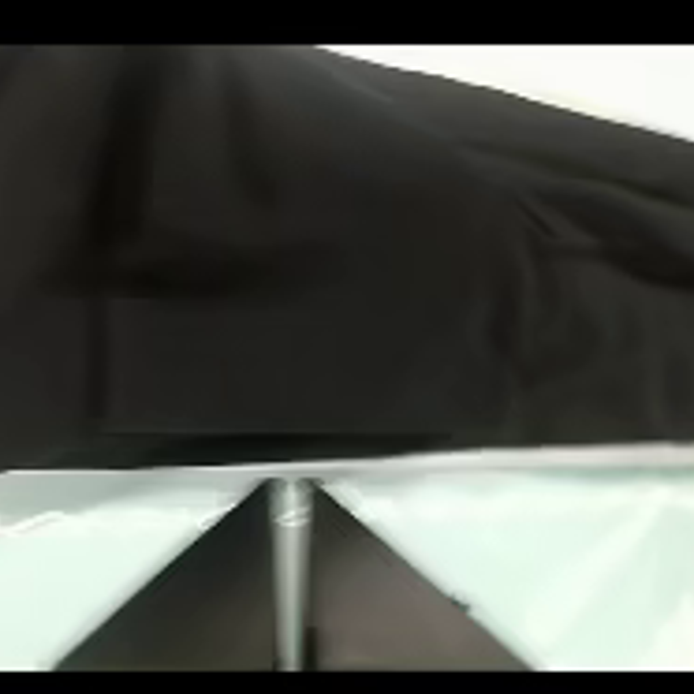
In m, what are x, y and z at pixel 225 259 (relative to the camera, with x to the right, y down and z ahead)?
(-0.047, -0.034, 0.345)

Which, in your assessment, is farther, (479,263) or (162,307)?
(479,263)

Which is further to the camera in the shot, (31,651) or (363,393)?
(363,393)

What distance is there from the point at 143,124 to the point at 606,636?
0.327 meters

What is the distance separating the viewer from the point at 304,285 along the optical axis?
362 mm

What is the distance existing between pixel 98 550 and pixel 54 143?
146mm

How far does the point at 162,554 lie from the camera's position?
1.088 ft

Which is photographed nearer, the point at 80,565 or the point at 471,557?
the point at 80,565

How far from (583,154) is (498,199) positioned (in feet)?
0.186

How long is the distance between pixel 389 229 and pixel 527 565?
0.172 metres

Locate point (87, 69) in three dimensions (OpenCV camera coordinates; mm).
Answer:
(-93, -100, 319)

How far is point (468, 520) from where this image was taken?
16.01 inches

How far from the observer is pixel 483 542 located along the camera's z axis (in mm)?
411

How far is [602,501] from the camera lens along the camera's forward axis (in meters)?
0.450

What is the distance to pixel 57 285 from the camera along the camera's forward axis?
0.313 meters

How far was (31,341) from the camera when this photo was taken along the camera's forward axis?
30.8 cm

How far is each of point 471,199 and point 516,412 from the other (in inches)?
3.91

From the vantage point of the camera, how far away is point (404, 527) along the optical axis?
38.8 centimetres

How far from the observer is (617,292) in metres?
0.440

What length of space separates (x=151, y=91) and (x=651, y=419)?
11.37 inches

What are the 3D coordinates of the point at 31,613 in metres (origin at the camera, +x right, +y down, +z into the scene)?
(-0.110, 0.093, 0.306)
